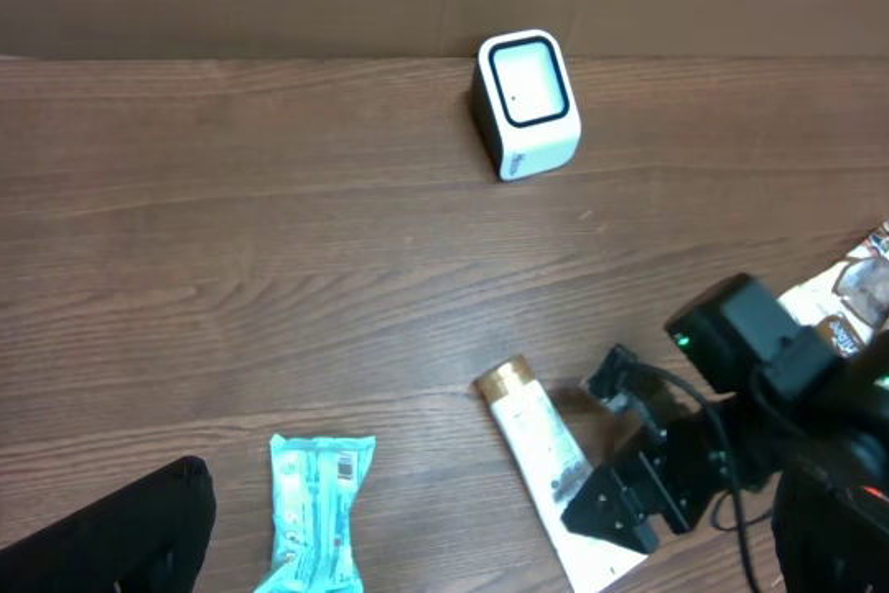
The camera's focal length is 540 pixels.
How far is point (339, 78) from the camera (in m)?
0.585
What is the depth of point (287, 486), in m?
0.431
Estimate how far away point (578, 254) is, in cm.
56.9
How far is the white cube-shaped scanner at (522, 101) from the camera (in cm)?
53.2
